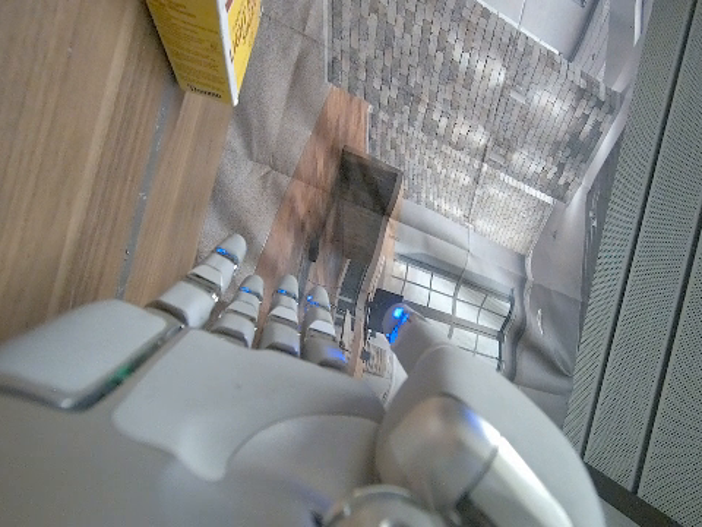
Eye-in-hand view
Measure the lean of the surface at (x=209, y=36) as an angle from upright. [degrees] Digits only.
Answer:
4
